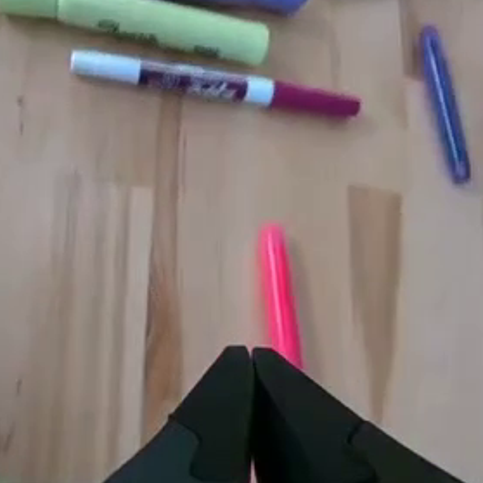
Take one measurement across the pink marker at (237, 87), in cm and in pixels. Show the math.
Physical span ≈ 13.6 cm
Edge pixels: (72, 60), (359, 107)
Span in the image = √((359 - 72)² + (107 - 60)²) = 291 px
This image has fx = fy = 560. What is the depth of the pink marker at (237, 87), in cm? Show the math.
Distance = focal length · physical span / span in the image = 560 · 13.6 / 291 = 26.2 cm
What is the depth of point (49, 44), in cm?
23.6
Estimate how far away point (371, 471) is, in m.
0.06
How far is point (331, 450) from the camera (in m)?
0.07
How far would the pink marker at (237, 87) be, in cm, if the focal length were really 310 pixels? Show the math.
Distance = focal length · physical span / span in the image = 310 · 13.6 / 291 = 14.5 cm
